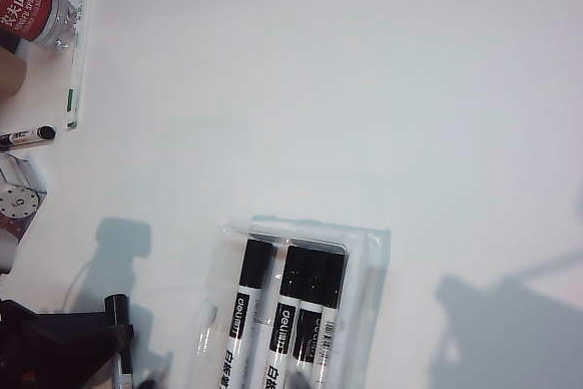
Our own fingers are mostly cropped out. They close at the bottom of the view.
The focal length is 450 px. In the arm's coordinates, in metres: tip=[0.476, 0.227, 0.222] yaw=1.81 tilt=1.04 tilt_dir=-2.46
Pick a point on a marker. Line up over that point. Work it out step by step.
Marker: at (257, 255)
Where the gripper would land: (459, 377)
Gap right in the picture ≈ -0.112 m
Gap up in the picture ≈ 0.071 m
Picture right, in the arm's axes = (cos(yaw), sin(yaw)) = (cos(1.81), sin(1.81)) = (-0.237, 0.972)
Picture up, in the arm's axes = (-sin(yaw), cos(yaw)) = (-0.972, -0.237)
Move = gap right × picture right + gap up × picture up = -0.112 × (-0.237, 0.972) + 0.071 × (-0.972, -0.237) = (-0.042, -0.126) m
New position = tip + move = (0.476, 0.227) + (-0.042, -0.126) = (0.434, 0.101) m
Distance to move = √((-0.042)² + (-0.126)²) = 0.133 m
Already lined up (within 0.02 m)? 0.133 ≥ 0.02, so no
